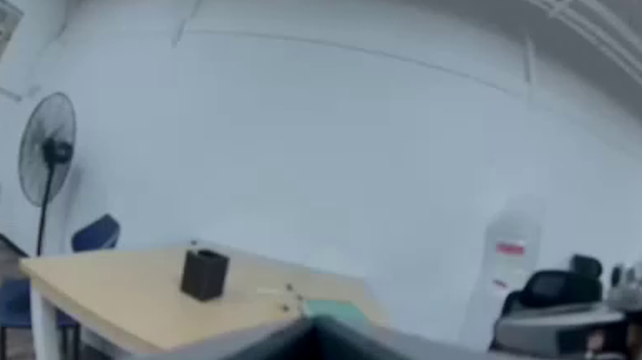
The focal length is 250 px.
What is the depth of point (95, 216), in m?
1.435
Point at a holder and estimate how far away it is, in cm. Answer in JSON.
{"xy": [203, 272], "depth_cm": 58.2}
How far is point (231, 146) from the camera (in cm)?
141.1
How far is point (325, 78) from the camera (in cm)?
141.6
